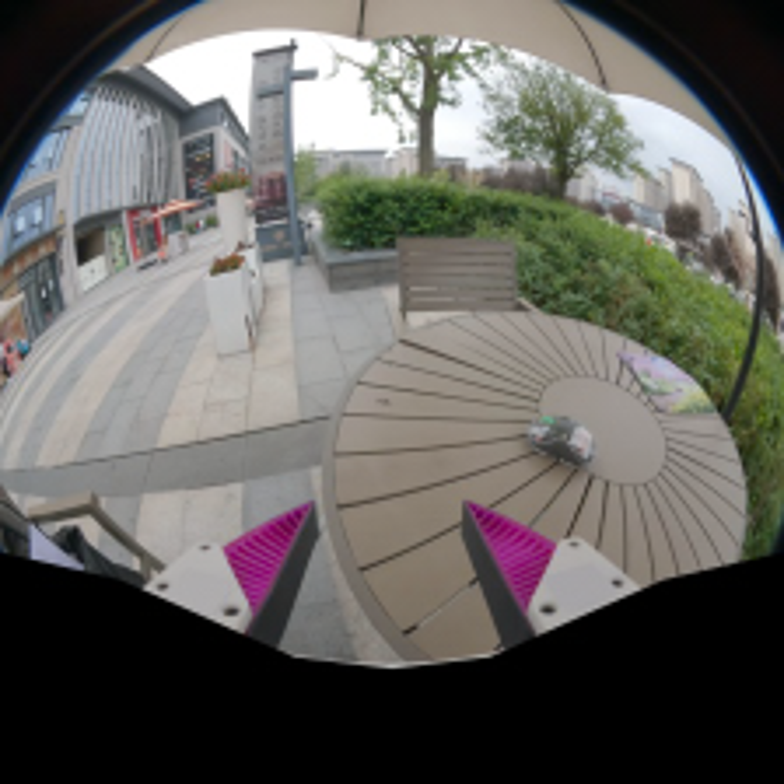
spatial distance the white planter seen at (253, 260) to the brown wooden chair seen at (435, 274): 245.5 centimetres
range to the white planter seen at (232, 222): 402.7 centimetres
